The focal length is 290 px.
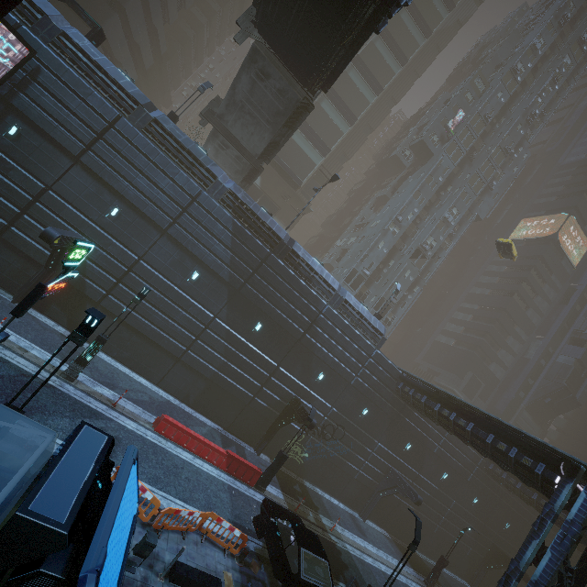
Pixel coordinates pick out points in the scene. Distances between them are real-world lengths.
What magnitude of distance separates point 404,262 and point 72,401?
129ft

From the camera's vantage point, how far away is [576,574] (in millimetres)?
13516

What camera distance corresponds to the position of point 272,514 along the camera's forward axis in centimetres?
1241

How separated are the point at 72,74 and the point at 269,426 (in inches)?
1003

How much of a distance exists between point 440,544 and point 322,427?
19.8 m

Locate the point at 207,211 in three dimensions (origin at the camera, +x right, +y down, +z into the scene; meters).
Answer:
(-5.69, -5.45, 19.47)

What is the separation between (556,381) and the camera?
48.1m

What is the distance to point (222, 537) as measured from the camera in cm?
1205

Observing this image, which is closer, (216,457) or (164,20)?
(216,457)

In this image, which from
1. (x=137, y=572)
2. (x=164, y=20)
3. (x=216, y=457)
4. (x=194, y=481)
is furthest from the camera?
(x=164, y=20)

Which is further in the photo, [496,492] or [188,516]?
[496,492]

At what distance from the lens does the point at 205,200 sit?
19281 mm

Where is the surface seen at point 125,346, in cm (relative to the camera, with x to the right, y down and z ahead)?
(-1080, 338, 1883)

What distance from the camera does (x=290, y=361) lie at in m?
22.5

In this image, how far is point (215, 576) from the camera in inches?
404

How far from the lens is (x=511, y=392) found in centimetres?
4928

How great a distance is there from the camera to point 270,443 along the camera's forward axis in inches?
891

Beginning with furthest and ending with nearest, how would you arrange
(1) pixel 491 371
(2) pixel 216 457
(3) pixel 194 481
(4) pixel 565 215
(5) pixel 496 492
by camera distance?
1. (4) pixel 565 215
2. (1) pixel 491 371
3. (5) pixel 496 492
4. (2) pixel 216 457
5. (3) pixel 194 481

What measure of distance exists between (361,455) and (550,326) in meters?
48.1

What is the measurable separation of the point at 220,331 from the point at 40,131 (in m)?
15.3

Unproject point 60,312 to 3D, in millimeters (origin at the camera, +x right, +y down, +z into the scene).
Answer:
(-13968, 1125, 17562)

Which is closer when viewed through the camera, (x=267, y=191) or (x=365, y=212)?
(x=267, y=191)

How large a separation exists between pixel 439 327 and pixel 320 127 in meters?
42.2
